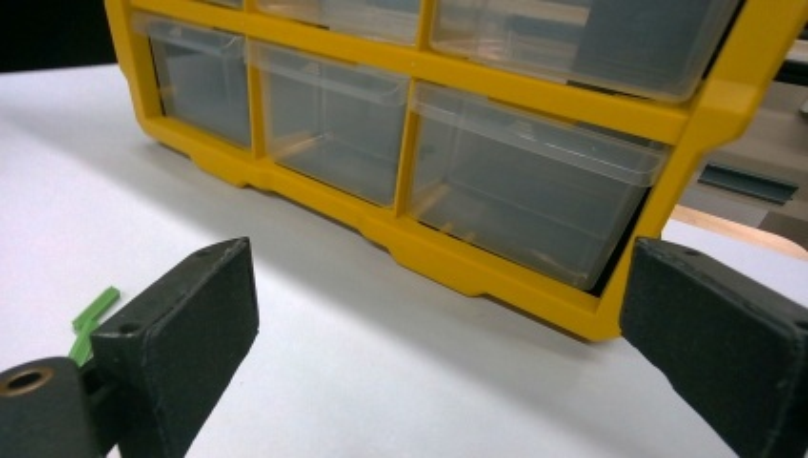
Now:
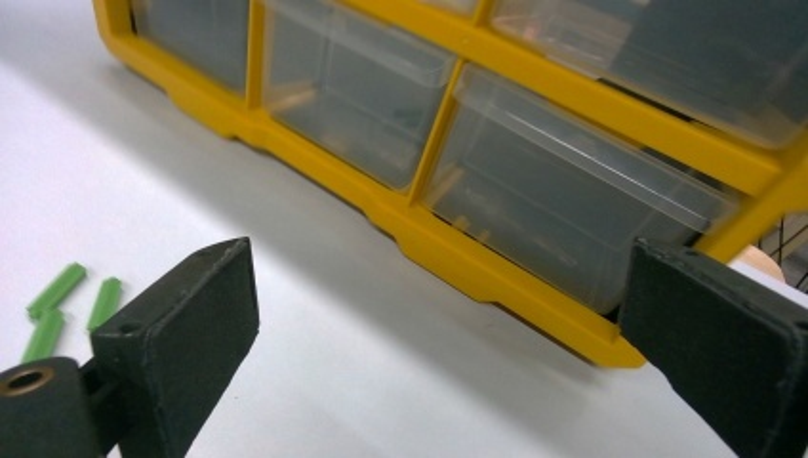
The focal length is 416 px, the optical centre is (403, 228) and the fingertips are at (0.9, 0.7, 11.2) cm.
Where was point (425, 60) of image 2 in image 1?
[385, 86]
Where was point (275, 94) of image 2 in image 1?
[278, 144]
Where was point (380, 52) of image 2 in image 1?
[350, 87]
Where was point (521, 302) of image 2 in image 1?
[508, 289]
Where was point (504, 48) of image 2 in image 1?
[447, 64]
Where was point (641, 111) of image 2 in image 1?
[568, 92]
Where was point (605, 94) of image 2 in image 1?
[536, 84]
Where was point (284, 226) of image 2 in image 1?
[288, 249]
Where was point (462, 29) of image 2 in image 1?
[408, 54]
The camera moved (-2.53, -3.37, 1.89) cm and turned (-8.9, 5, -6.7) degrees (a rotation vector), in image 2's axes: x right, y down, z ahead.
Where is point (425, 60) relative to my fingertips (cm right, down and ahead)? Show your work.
Same point in image 1: (385, 86)
Lens distortion: small
Without the rotation = (385, 86) rotated by (8.9, -5, 6.7) degrees = (368, 5)
Parallax in x = 368 - 425 = -57 px
Pixels from centre = 368 - 403 = -35 px
Depth = (focal length * move right - pixels from centre * move ahead) / parallax = (416 * (-2.53) - (-35) * 1.89) / (-57) = (-1052.48 - (-66.15)) / (-57) = -986.33 / (-57) = 17.3 cm
Right of the camera = (x - centre x) * depth / focal length = (425 - 403) * 17.3 / 416 = 0.9 cm
Down from the camera = (y - centre y) * depth / focal length = (60 - 228) * 17.3 / 416 = -7.0 cm
Offset = (right, down, depth) - fingertips = (0.9, -7.0, 17.3) - (0.9, 0.7, 11.2) = (0.0, -7.7, 6.1) cm
Is that point where the fingertips would close? no
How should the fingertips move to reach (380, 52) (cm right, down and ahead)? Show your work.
Same point in image 1: (350, 87)
Lens distortion: small
Without the rotation = (350, 87) rotated by (8.9, -5, 6.7) degrees = (330, 0)
Parallax in y = 0 - 52 = -52 px
Pixels from centre = 0 - 228 = -228 px
Depth = (focal length * move down - pixels from centre * move ahead) / parallax = (416 * (-3.37) - (-228) * 1.89) / (-52) = (-1401.92 - (-430.92)) / (-52) = -971 / (-52) = 18.7 cm
Right of the camera = (x - centre x) * depth / focal length = (380 - 403) * 18.7 / 416 = -1.0 cm
Down from the camera = (y - centre y) * depth / focal length = (52 - 228) * 18.7 / 416 = -7.9 cm
Offset = (right, down, depth) - fingertips = (-1.0, -7.9, 18.7) - (0.9, 0.7, 11.2) = (-1.9, -8.6, 7.5) cm
Is that point where the fingertips would close? no
